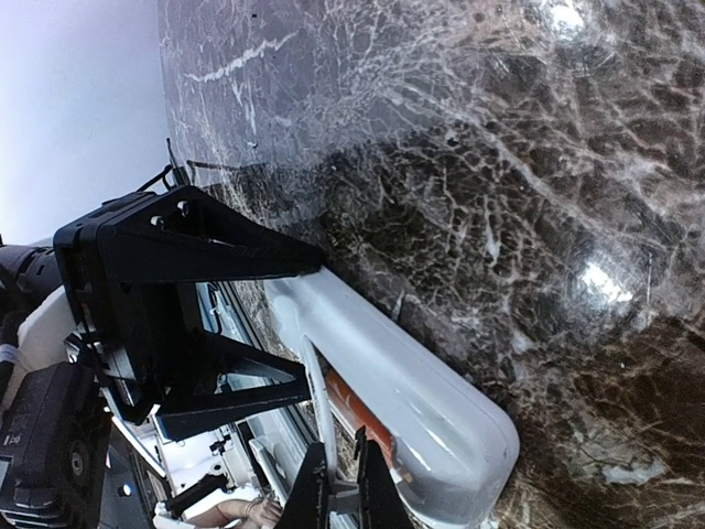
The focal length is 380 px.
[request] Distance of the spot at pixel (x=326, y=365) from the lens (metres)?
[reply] 0.122 metres
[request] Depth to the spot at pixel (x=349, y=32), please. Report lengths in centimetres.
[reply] 9.0 centimetres
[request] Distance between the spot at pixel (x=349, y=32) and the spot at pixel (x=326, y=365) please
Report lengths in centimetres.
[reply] 10.2 centimetres
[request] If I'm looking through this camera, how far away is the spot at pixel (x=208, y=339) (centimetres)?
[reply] 18.7 centimetres
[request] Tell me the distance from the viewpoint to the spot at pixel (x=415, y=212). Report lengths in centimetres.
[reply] 9.2 centimetres
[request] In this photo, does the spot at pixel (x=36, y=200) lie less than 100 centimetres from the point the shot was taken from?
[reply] Yes
